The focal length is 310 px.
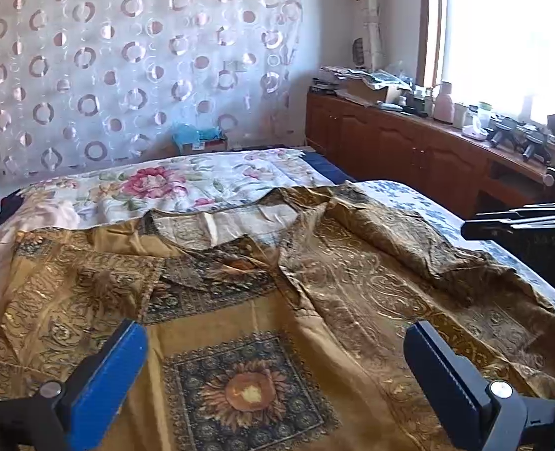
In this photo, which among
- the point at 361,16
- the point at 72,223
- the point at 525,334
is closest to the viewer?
the point at 525,334

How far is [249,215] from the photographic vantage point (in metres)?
0.392

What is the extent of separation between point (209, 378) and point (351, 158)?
1880mm

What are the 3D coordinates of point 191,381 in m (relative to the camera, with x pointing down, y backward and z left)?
(0.107, -0.185, 0.059)

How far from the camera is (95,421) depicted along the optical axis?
59 mm

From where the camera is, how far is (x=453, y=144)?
1.207 metres

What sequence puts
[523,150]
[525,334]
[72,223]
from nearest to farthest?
[525,334] < [72,223] < [523,150]

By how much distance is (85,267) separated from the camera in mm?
262

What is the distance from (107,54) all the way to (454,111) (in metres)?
2.035

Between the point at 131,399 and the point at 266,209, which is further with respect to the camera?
the point at 266,209

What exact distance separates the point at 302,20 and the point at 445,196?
5.192 ft

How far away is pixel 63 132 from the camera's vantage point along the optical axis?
153.7 centimetres

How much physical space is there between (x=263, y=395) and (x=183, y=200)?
0.901 metres

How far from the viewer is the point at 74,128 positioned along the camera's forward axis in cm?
156.7

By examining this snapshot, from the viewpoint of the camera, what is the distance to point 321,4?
185.2cm

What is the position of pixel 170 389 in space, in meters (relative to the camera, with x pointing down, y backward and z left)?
(0.111, -0.178, 0.073)

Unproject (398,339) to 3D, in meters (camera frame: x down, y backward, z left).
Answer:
(0.092, -0.223, -0.098)

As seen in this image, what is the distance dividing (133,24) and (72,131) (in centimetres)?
77.6

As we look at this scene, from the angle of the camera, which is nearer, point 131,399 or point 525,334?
point 131,399

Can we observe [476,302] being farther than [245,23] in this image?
No

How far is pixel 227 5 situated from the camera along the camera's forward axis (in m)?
1.608

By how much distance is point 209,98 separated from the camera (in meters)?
1.900

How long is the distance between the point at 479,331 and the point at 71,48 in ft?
7.062
